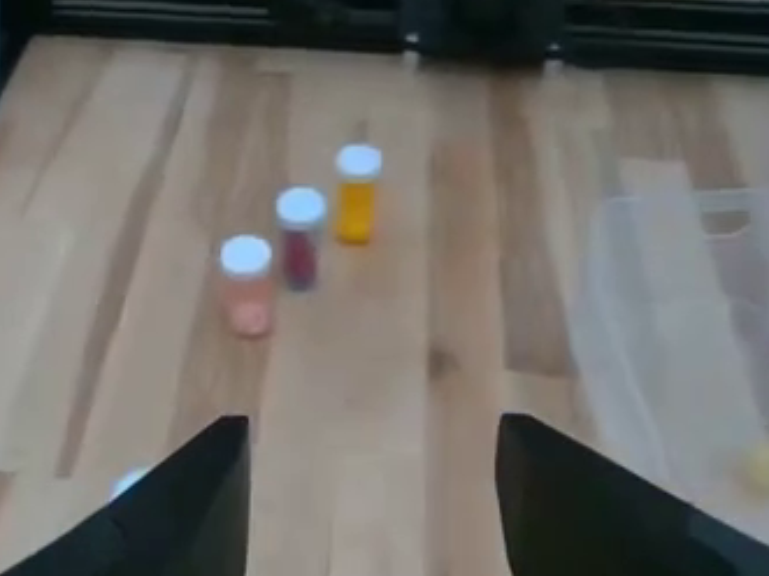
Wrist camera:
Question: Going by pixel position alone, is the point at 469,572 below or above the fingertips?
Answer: below

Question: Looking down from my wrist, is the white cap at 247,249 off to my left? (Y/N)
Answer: Y

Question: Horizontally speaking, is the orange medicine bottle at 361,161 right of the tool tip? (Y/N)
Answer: Y

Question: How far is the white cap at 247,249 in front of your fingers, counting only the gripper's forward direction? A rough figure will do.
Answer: 28 cm

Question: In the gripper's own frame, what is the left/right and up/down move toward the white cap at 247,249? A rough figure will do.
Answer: 3 cm to the left, 5 cm down

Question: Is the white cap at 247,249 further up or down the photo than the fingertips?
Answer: up

